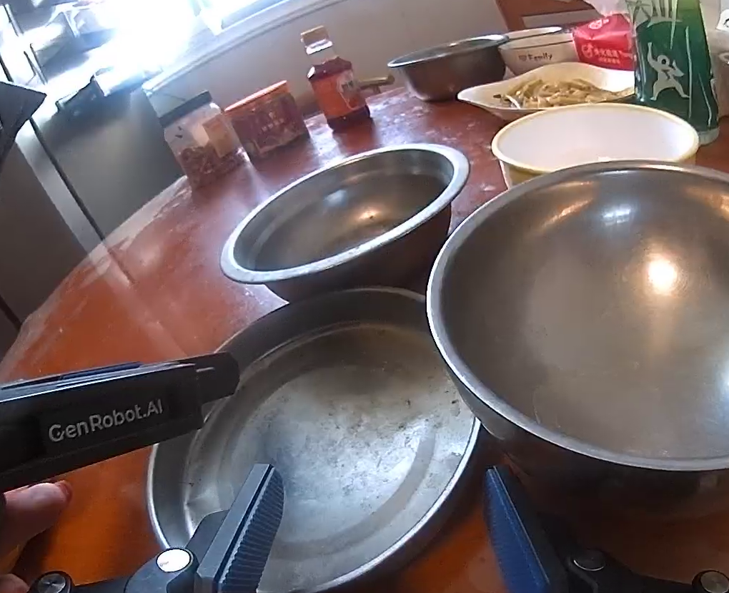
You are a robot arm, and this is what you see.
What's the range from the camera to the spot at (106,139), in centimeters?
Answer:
approximately 106.7 centimeters
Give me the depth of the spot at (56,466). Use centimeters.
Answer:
approximately 7.5 centimeters
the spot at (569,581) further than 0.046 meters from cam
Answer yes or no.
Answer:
yes
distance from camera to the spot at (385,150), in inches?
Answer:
approximately 11.1 inches
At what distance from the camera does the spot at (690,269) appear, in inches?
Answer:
approximately 4.4 inches
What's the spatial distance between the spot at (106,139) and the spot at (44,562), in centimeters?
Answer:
approximately 123.0 centimeters
